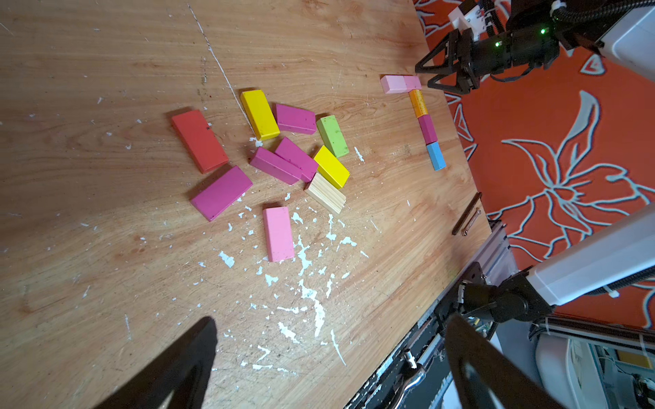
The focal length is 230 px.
Could you work out how far sideways the hand needs to shift to line up with the building blocks @ x=276, y=165? [cm]

6.5 centimeters left

Could you work out how far sideways the hand needs to shift to line up with the pale block @ x=326, y=193? [cm]

0.6 centimeters left

Determine if the end effector, advanced 14 centimeters along its pointing direction, would still be short of the pale block @ x=326, y=193.

yes

